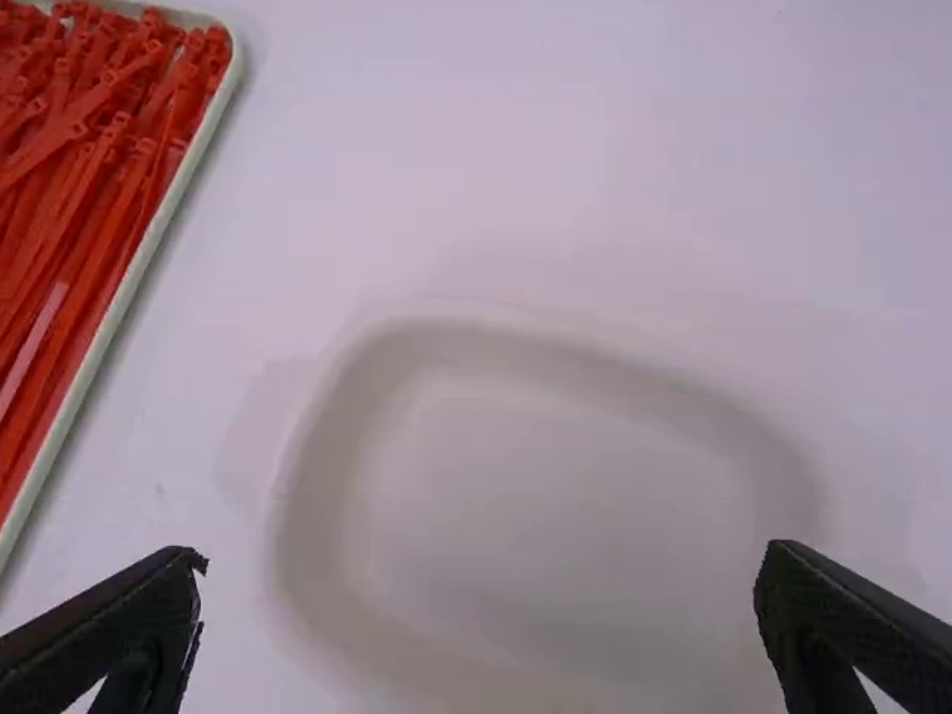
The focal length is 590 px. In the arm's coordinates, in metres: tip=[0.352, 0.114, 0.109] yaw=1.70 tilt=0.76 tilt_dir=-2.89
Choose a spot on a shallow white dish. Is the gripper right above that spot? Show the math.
Shallow white dish: at (549, 491)
Spot straight below the gripper: (528, 556)
Gap right in the picture: about 0.009 m
Gap up in the picture: about 0.025 m
Picture right, in the arm's axes = (cos(yaw), sin(yaw)) = (cos(1.70), sin(1.70)) = (-0.129, 0.992)
Picture up, in the arm's axes = (-sin(yaw), cos(yaw)) = (-0.992, -0.129)
Move = gap right * picture right + gap up * picture up = 0.009 * (-0.129, 0.992) + 0.025 * (-0.992, -0.129) = (-0.026, 0.006) m
Goal = tip + move = (0.352, 0.114) + (-0.026, 0.006) = (0.326, 0.120) m
Distance to move = sqrt((-0.026)^2 + 0.006^2) = 0.027 m
Lined up (within 0.02 m)? 0.027 >= 0.02, so no
